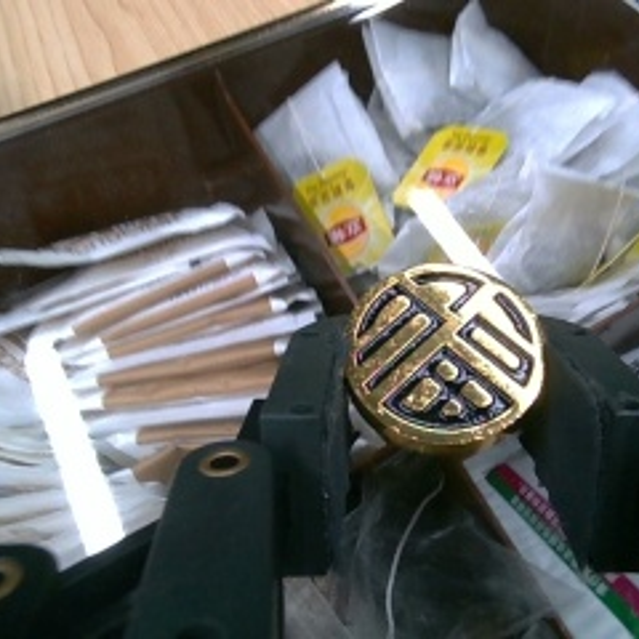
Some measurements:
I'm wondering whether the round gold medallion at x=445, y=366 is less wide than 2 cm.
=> No.
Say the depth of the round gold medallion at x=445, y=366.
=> 9.2 cm.
